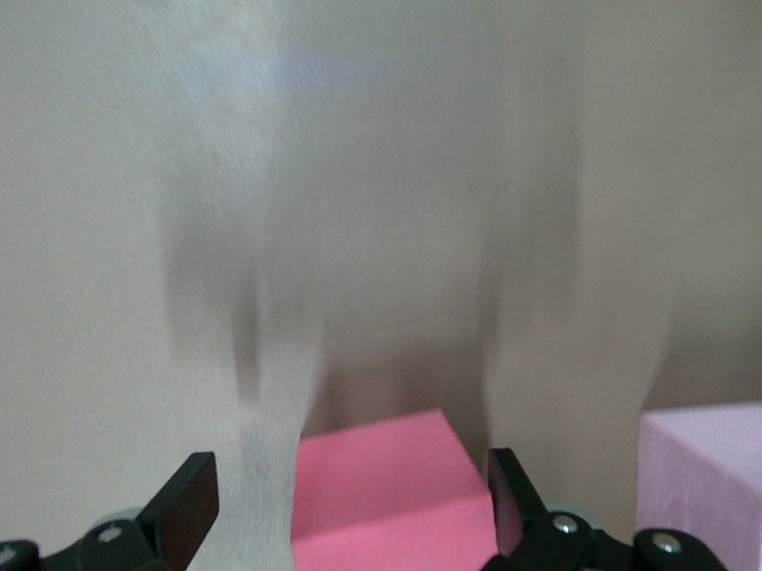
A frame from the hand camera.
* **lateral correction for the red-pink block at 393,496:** 1.3 cm to the right
